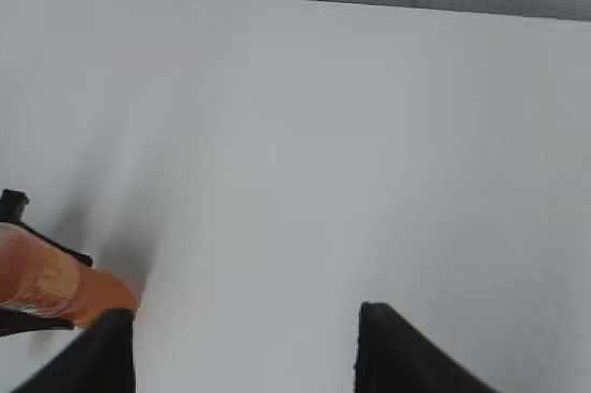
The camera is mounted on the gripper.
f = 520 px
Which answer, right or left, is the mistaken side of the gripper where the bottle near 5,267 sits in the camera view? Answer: Right.
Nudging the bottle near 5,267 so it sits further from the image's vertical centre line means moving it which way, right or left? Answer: Left.
